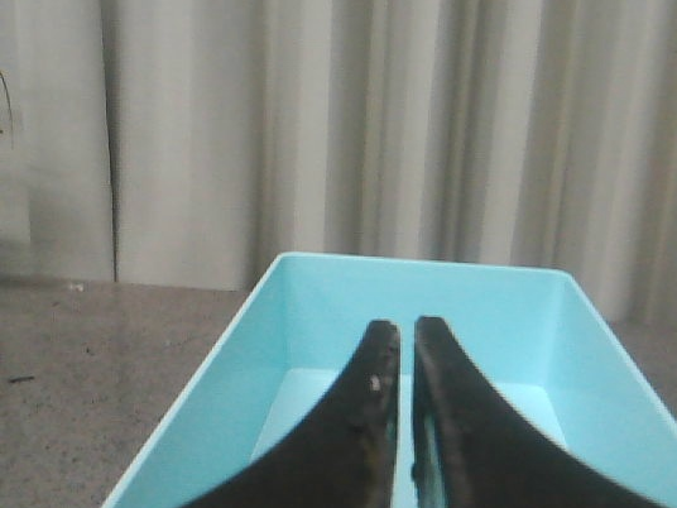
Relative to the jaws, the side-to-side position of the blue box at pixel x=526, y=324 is 4 in to the right.
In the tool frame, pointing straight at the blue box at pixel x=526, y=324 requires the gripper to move down.
